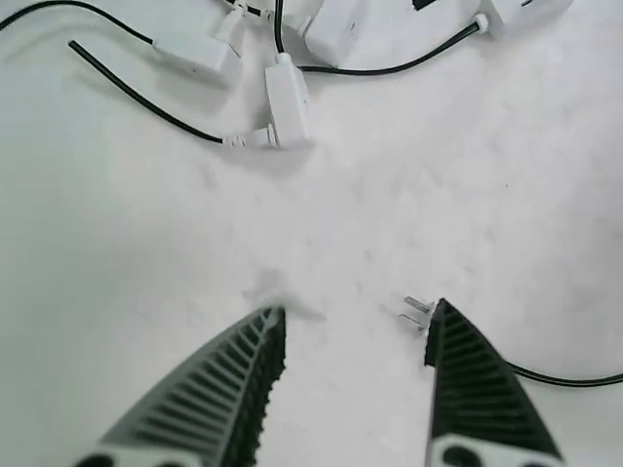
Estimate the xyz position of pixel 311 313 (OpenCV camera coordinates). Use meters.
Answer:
(0.000, 0.050, 0.275)

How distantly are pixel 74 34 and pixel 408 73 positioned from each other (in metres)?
0.213

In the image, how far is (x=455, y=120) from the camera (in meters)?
0.262

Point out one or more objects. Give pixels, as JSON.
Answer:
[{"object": "loose two-prong plug", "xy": [426, 314]}]

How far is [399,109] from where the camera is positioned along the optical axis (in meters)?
0.264

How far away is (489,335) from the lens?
0.877ft

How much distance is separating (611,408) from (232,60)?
0.301m

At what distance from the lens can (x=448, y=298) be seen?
26.8 cm

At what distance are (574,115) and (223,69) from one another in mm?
202

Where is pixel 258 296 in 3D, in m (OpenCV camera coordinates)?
(-0.033, 0.040, 0.277)

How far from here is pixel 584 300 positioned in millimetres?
262

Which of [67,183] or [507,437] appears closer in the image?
[507,437]

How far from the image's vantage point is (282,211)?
0.894ft

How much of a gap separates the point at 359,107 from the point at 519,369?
0.181 m

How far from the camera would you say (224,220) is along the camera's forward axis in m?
0.276

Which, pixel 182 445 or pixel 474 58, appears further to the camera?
pixel 474 58

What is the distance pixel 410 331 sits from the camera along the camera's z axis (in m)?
0.271
